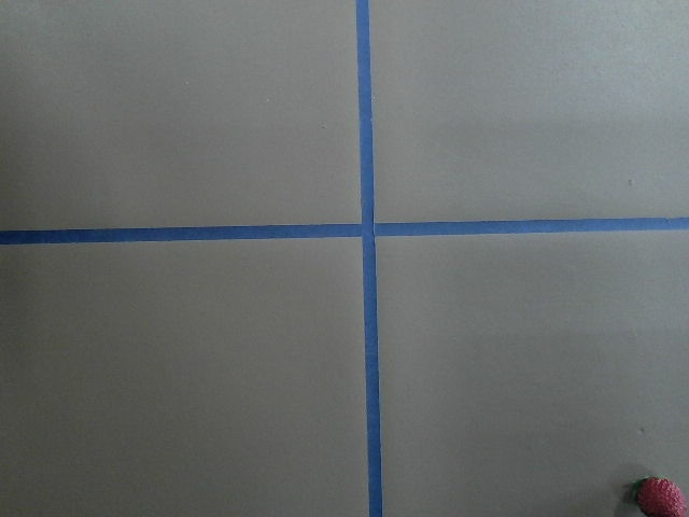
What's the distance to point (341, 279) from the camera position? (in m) ~0.374 m
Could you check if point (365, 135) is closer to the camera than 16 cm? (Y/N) N
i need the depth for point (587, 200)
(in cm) ~38.4 cm
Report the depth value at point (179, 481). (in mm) ~366 mm
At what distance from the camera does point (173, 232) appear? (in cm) ~37.0 cm
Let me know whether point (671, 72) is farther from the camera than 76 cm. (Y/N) N
